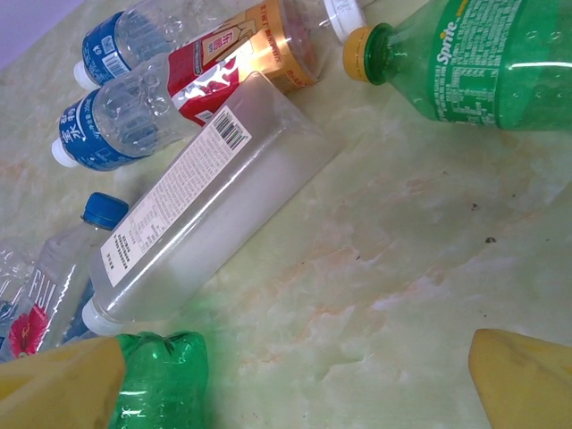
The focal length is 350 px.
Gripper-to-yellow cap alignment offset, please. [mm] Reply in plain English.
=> The planar move that aligns the end effector with the yellow cap is 35 mm to the right and 75 mm up.
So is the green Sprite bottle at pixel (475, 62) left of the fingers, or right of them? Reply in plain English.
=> For alignment with the green Sprite bottle at pixel (475, 62), the direction of travel is right.
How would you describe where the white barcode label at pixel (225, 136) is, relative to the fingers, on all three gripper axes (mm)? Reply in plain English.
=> Relative to the gripper's fingertips, the white barcode label at pixel (225, 136) is positioned 37 mm to the left, 31 mm up and 124 mm forward.
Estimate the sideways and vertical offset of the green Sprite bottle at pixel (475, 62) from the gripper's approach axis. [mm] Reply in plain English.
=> The alignment correction needed for the green Sprite bottle at pixel (475, 62) in the end effector's frame is 74 mm to the right and 70 mm up.
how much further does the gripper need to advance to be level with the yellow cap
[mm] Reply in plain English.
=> The axial distance from the jaws to the yellow cap is 147 mm.
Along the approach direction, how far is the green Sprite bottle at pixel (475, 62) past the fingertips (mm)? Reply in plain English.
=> Depth-wise, along the approach, the green Sprite bottle at pixel (475, 62) lies in front of the fingers by 83 mm.
